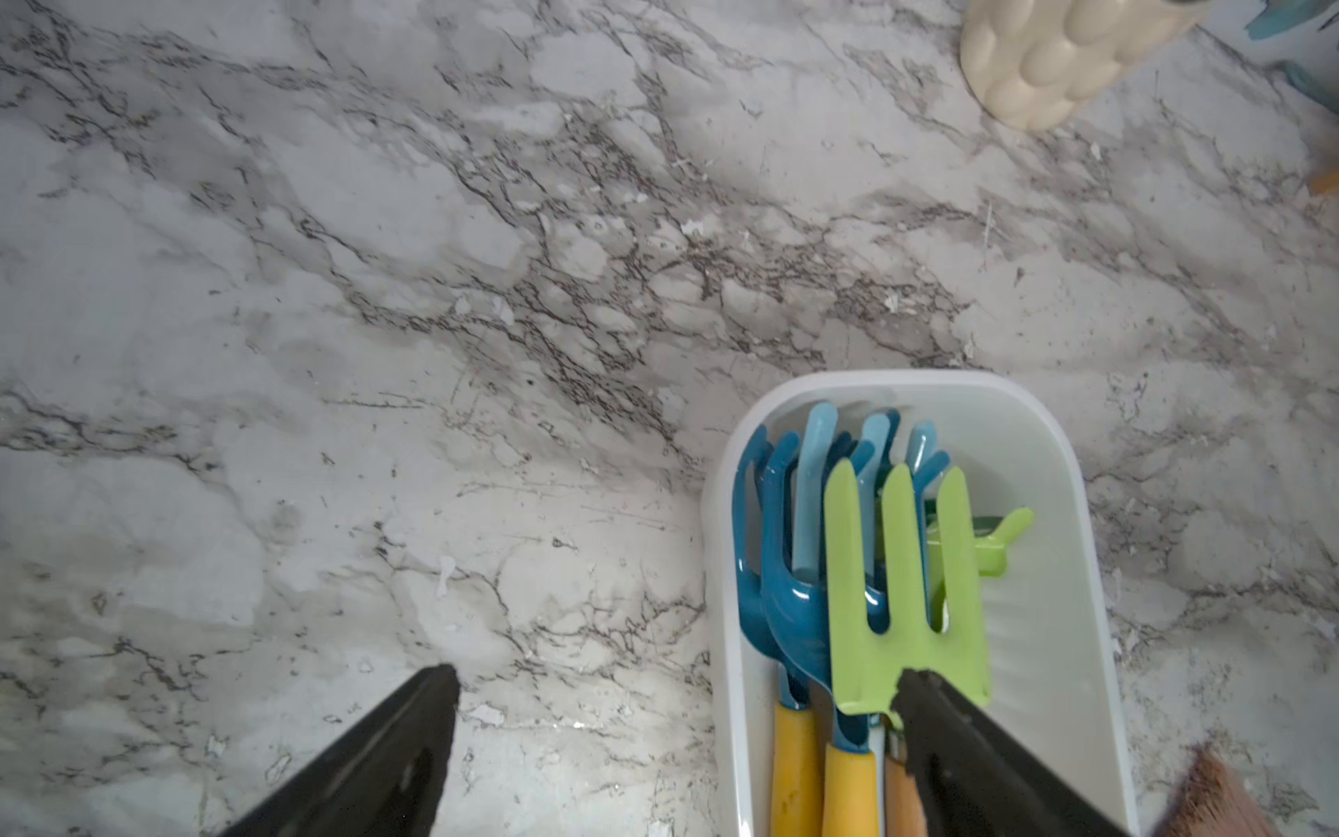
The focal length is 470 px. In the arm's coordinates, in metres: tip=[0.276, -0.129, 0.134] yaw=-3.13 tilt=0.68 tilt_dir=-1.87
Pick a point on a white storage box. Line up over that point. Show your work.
White storage box: pixel (1057, 695)
Going straight down, the gripper lands at: (608, 593)
Error right in the picture ~ 0.176 m
Error up in the picture ~ -0.036 m
Picture right, in the arm's axes = (cos(yaw), sin(yaw)) = (cos(-3.13), sin(-3.13)) = (-1.000, -0.012)
Picture up, in the arm's axes = (-sin(yaw), cos(yaw)) = (0.012, -1.000)
Move = error right * picture right + error up * picture up = 0.176 * (-1.000, -0.012) + (-0.036) * (0.012, -1.000) = (-0.176, 0.034) m
Target = tip + move = (0.276, -0.129) + (-0.176, 0.034) = (0.100, -0.095) m
Distance to move = sqrt((-0.176)**2 + 0.034**2) = 0.179 m
Already lined up (within 0.02 m)? 0.179 >= 0.02, so no
